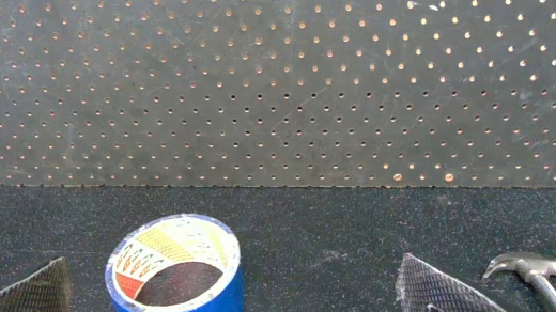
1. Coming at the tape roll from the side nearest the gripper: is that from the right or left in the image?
right
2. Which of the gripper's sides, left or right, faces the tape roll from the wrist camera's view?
left
